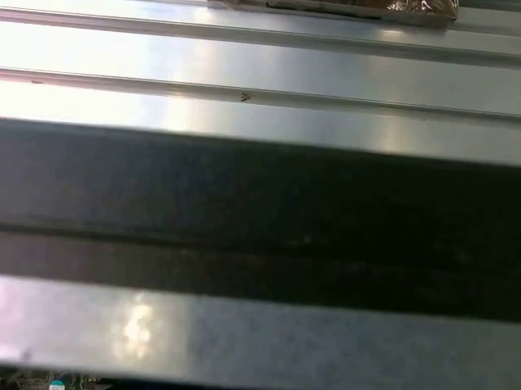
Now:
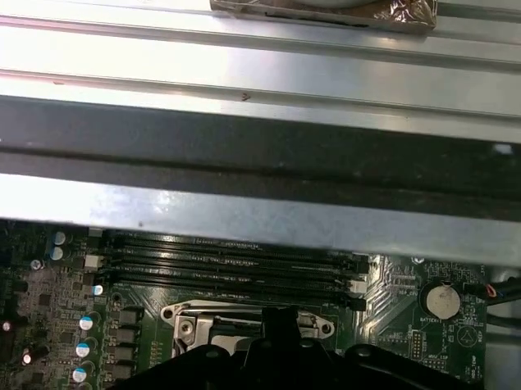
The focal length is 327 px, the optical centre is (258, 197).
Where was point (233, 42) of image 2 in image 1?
[231, 36]
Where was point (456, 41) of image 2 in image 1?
[479, 34]
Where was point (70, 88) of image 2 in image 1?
[49, 87]
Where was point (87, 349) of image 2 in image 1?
[64, 386]
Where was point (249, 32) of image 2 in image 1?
[249, 25]
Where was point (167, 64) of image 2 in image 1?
[158, 60]
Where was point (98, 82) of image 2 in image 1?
[80, 81]
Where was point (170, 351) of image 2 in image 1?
hidden
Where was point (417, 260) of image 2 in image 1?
hidden
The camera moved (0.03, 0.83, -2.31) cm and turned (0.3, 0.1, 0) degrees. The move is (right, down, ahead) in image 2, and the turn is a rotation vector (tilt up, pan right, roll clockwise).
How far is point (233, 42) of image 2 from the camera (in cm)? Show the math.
Match in image 1: (231, 36)
Lens distortion: small
Corrected for the turn = (231, 36) rotated by (-0.3, -0.1, 0) degrees = (230, 38)
Parallax in y = 38 - 42 = -4 px, too small to triangulate
Depth by eye ≈ 23.3 cm
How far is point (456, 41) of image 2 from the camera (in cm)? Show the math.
Match in image 1: (479, 34)
Lens distortion: small
Corrected for the turn = (479, 34) rotated by (-0.3, -0.1, 0) degrees = (478, 36)
Parallax in x = 478 - 456 = 22 px
Pixels from centre = 478 - 258 = 220 px
Depth = (focal length * move right - pixels from centre * move ahead) / parallax = (327 * 0.03 - 220 * (-2.31)) / 22 = (9.81 - (-508.2)) / 22 = 518.01 / 22 = 23.5 cm
